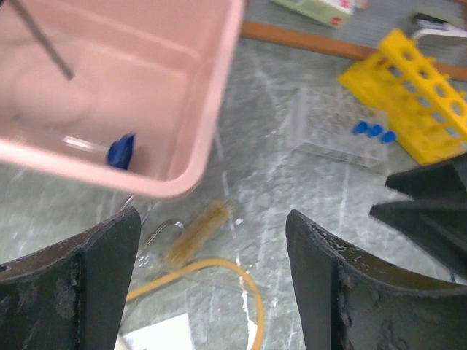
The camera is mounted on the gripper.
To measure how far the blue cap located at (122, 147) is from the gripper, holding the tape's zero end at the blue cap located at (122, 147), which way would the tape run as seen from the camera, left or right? Right
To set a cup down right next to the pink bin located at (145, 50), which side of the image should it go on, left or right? Left
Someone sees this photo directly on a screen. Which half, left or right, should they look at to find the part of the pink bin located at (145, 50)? Left
